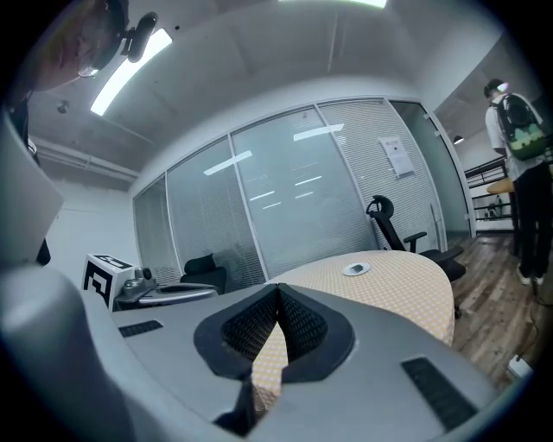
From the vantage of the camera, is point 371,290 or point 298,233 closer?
point 371,290

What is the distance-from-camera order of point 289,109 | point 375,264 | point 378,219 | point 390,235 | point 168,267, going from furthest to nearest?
point 168,267
point 289,109
point 378,219
point 390,235
point 375,264

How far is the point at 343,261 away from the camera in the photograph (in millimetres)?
843

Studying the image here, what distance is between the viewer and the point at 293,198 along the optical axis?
1228 millimetres

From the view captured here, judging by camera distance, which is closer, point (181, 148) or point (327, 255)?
point (327, 255)

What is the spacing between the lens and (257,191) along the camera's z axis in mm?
1284

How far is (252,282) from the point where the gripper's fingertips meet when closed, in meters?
1.315

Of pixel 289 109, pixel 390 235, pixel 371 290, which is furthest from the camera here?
pixel 289 109

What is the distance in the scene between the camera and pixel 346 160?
1157 mm

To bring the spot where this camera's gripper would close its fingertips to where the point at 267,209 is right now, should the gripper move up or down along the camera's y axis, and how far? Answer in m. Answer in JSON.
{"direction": "up", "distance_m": 0.154}

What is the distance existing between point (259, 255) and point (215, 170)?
1.070m

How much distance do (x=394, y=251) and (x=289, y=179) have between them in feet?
3.390

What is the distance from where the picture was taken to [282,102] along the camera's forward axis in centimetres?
129.1

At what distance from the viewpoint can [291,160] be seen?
1.250m

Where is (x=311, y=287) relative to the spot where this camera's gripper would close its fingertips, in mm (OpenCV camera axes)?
(186, 301, 524)

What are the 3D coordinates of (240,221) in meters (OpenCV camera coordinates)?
(-0.373, 0.018, 1.298)

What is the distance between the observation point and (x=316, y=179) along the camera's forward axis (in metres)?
1.204

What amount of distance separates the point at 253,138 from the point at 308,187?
2.771 ft

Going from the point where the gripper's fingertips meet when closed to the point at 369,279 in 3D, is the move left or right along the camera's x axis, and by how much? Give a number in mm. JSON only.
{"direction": "right", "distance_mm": 422}

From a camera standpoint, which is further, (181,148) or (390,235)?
(181,148)

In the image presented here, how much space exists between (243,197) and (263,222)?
1.079ft

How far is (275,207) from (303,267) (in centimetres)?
60.3

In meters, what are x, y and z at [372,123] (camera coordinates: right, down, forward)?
(1.132, -1.149, 1.130)

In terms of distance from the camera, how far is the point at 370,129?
1134mm

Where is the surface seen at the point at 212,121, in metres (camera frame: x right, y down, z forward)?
(-0.865, -1.326, 1.407)

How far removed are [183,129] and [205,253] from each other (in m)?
1.854

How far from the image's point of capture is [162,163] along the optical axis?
1526 millimetres
